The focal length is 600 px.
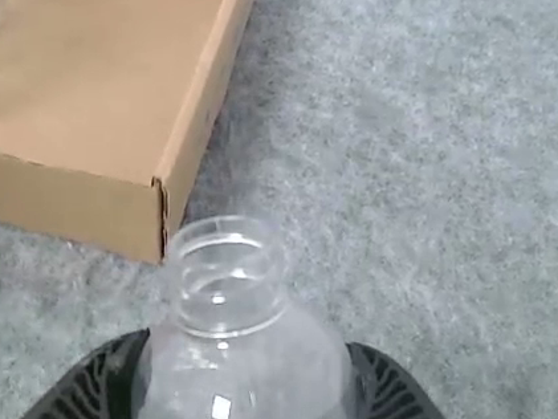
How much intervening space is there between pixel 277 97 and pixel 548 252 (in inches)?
5.52

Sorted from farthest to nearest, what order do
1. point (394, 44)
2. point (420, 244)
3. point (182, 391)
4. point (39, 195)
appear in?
point (394, 44) → point (420, 244) → point (39, 195) → point (182, 391)

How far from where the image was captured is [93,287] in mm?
223

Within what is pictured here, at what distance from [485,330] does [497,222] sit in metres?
0.054

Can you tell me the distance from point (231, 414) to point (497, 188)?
0.200 meters

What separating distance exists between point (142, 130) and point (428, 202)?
0.430 ft

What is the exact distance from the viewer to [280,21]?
0.317 metres

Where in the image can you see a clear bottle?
(233,393)

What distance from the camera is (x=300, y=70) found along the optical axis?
301 millimetres

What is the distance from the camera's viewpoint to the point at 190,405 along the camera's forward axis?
122mm

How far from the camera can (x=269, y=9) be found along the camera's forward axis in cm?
32.1

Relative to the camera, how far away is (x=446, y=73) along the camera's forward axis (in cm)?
31.6

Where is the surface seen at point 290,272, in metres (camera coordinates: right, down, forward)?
(0.005, 0.026, 0.241)

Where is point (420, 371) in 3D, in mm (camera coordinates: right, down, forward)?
(54, 62, 228)

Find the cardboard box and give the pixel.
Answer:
(198, 135)

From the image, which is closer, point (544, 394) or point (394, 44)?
point (544, 394)

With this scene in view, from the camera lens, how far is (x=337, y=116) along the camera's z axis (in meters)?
0.290

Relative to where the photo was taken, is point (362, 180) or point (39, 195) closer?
point (39, 195)

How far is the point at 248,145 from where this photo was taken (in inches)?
10.71
